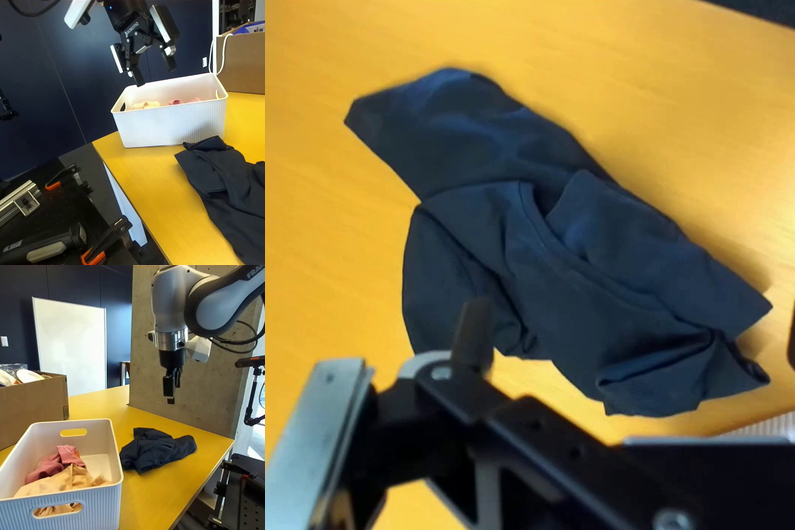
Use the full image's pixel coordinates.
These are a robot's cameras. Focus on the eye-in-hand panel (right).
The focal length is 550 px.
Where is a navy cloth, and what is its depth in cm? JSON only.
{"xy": [554, 253], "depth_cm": 43.8}
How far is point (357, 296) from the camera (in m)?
0.605
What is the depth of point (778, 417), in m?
0.467
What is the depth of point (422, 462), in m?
0.113
